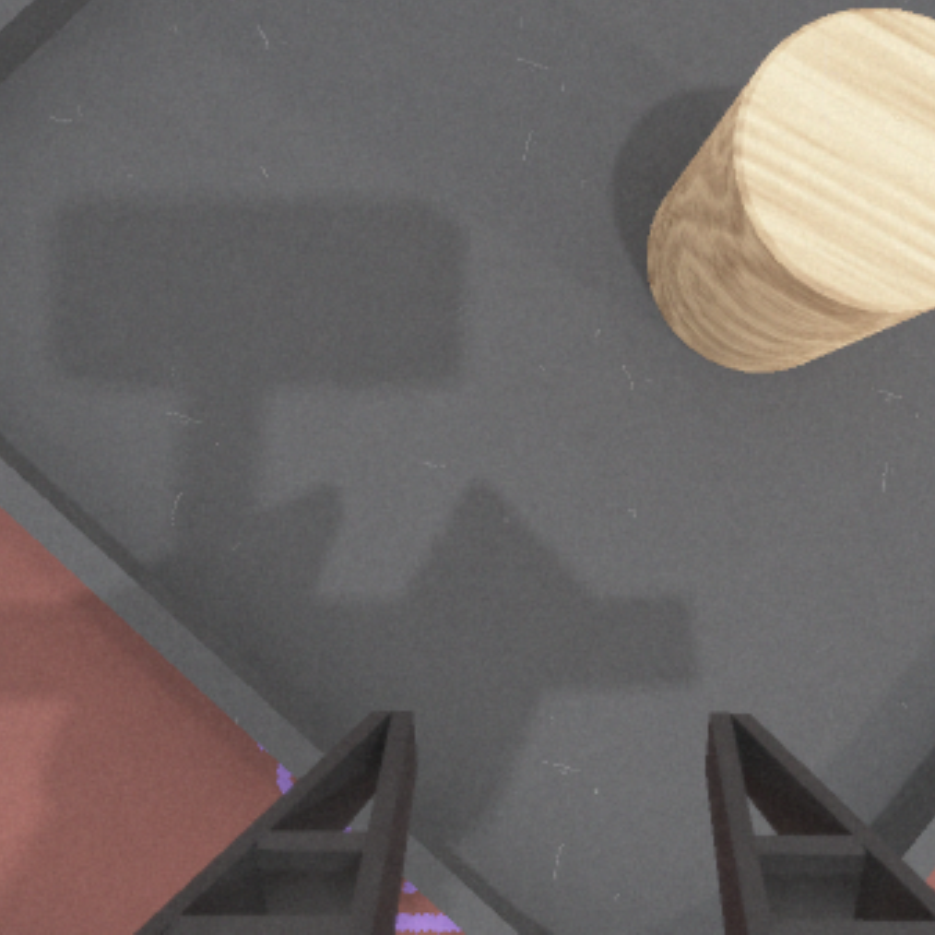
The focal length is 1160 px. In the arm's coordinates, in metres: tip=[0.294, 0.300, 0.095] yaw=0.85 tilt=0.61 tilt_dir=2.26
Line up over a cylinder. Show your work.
Cylinder: pixel (842, 192)
Going straight down, the gripper lands at: (486, 615)
Gap right in the picture ≈ 0.047 m
Gap up in the picture ≈ 0.066 m
Picture right, in the arm's axes = (cos(yaw), sin(yaw)) = (cos(0.85), sin(0.85)) = (0.660, 0.751)
Picture up, in the arm's axes = (-sin(yaw), cos(yaw)) = (-0.751, 0.660)
Move = gap right * picture right + gap up * picture up = 0.047 * (0.660, 0.751) + 0.066 * (-0.751, 0.660) = (-0.019, 0.079) m
New position = tip + move = (0.294, 0.300) + (-0.019, 0.079) = (0.275, 0.379) m
Distance to move = sqrt((-0.019)^2 + 0.079^2) = 0.081 m
Already lined up (within 0.02 m)? 0.081 >= 0.02, so no
